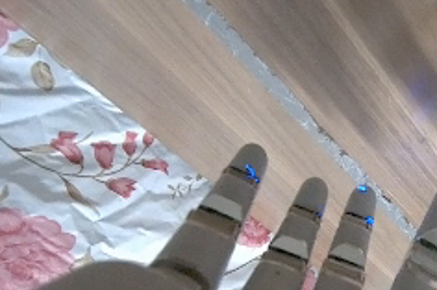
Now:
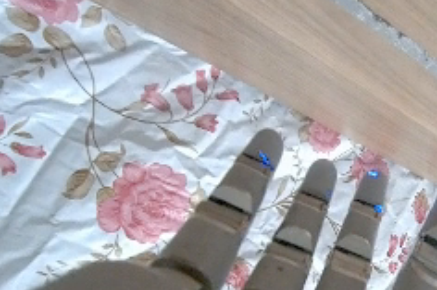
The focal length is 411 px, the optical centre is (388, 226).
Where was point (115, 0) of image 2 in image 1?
[55, 41]
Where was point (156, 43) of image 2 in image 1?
[89, 93]
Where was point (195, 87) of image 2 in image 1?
[120, 147]
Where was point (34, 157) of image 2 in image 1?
out of view
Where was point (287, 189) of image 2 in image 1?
hidden
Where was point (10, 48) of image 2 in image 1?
out of view
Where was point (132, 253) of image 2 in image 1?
out of view
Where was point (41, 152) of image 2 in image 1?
out of view
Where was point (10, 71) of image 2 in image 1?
out of view
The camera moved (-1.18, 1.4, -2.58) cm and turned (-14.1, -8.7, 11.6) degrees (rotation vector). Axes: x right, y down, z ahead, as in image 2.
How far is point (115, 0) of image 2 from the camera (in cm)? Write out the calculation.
Match in image 1: (55, 41)
Lens distortion: small, but non-square pixels can throw off triangulation
Depth by eye ≈ 35.5 cm
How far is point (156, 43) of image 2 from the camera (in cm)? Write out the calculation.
Match in image 1: (89, 93)
Lens distortion: small, but non-square pixels can throw off triangulation
Depth by eye ≈ 41.5 cm
